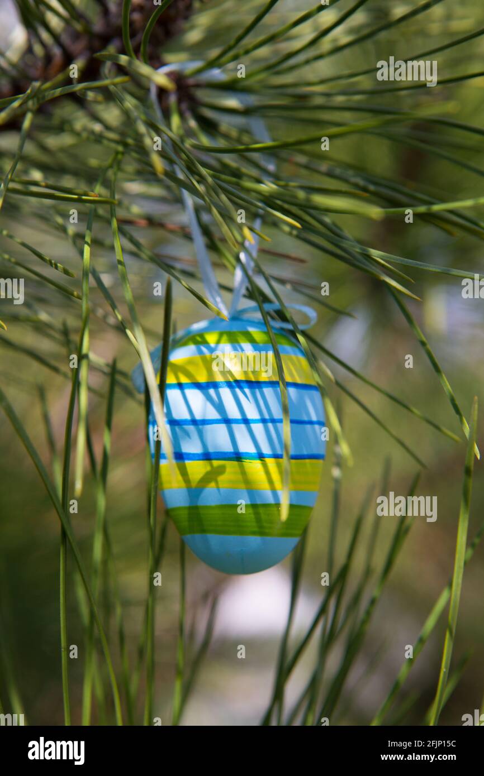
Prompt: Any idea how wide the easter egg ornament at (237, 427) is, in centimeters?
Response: 4.0 cm

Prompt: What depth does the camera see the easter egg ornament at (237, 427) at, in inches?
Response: 9.0 in

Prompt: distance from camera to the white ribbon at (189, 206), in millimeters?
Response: 238 mm

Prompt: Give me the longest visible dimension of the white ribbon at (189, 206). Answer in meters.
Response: 0.061 m

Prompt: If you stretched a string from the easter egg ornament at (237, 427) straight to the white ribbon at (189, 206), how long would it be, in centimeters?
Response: 5.4 cm

